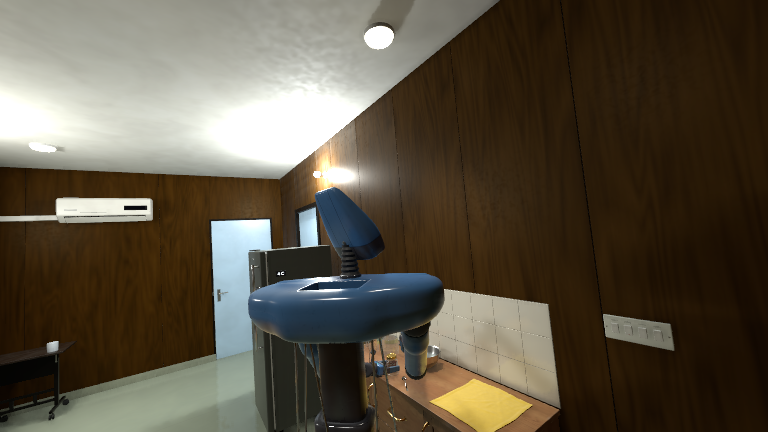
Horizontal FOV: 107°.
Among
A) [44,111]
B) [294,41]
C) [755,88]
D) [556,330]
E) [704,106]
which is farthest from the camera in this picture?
[44,111]

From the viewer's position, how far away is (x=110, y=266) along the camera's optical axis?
364.0cm

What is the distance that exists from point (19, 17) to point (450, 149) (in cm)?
218.3

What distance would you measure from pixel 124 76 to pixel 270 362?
2324mm

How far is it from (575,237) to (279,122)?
98.43 inches

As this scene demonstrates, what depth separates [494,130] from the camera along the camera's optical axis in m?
1.477

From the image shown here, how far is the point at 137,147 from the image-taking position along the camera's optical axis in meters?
2.982

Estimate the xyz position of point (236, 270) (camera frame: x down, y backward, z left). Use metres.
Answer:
(0.851, -4.429, 2.302)

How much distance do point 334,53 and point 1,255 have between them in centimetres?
443.7

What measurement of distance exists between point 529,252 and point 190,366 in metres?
4.724

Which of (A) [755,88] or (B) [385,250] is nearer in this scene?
(A) [755,88]

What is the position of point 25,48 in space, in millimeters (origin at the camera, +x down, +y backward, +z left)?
(-882, -1495, 1888)

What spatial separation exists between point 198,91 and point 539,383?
2.734m

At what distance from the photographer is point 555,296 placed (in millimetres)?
1252

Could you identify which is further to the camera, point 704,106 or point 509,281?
point 509,281

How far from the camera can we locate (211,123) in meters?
2.559

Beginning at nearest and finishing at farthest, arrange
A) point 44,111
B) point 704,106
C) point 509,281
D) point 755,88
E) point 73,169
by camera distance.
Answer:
point 755,88 < point 704,106 < point 509,281 < point 44,111 < point 73,169

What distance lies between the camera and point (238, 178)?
4.589 metres

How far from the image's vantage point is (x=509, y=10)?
1.391 m

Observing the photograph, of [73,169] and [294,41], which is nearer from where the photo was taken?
[294,41]

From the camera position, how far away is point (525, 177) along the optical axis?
134.8 cm

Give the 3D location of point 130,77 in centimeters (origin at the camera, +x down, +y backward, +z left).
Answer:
(-88.2, -180.8, 161.5)

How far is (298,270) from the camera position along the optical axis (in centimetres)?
263.9
